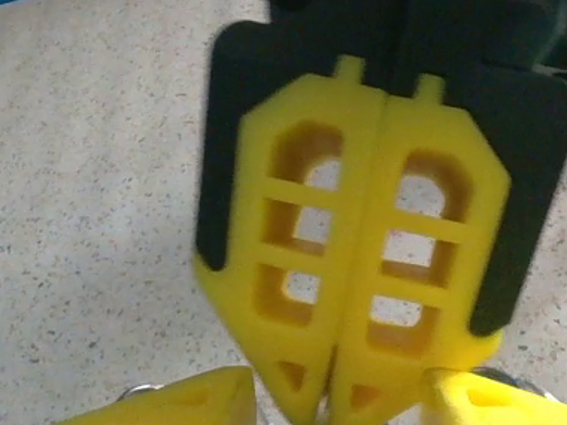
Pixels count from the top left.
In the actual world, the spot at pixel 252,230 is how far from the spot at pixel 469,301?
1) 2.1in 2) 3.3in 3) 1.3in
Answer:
3
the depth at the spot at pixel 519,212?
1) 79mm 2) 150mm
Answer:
1
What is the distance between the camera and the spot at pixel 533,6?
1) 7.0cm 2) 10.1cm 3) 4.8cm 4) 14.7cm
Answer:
1
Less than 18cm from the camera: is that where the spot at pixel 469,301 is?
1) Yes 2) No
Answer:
1
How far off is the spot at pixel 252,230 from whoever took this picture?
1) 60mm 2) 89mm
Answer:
2
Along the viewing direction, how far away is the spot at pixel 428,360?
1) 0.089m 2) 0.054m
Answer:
1
